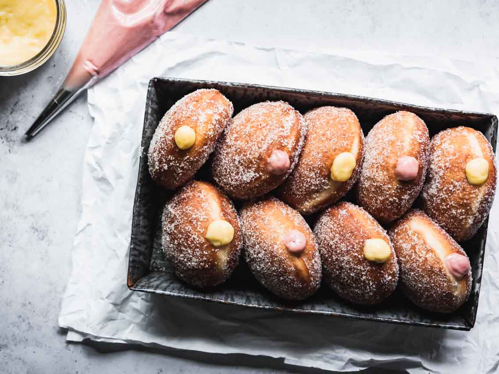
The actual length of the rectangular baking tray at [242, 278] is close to 12.3 in.
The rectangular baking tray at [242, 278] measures 7.7 in across.
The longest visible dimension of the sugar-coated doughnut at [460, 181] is 3.9 in.
